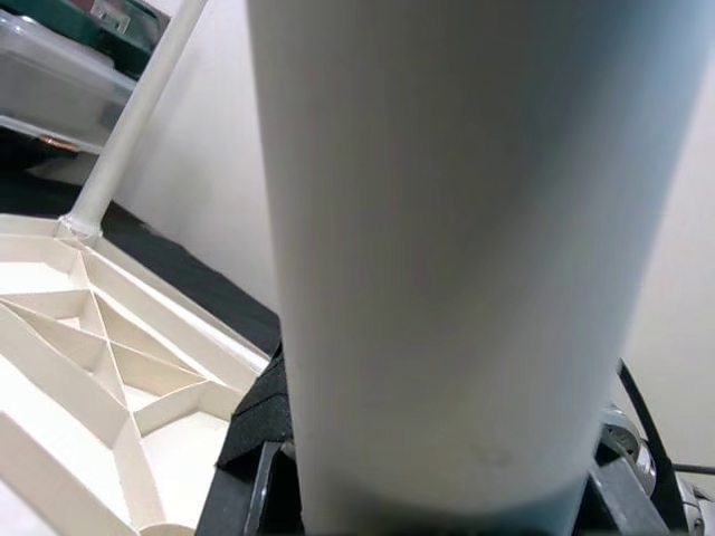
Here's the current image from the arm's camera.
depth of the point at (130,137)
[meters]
0.543 meters, roughly.
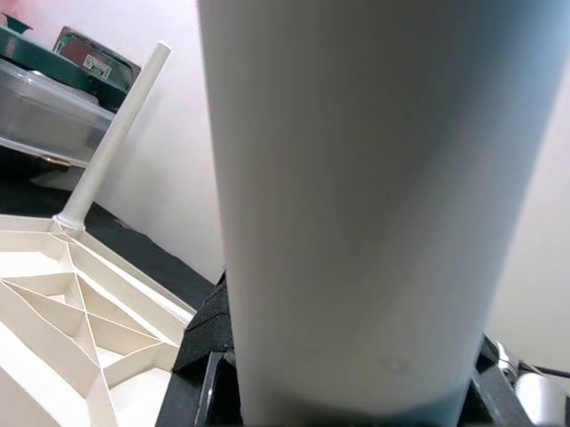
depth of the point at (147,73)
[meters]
0.592 meters, roughly.
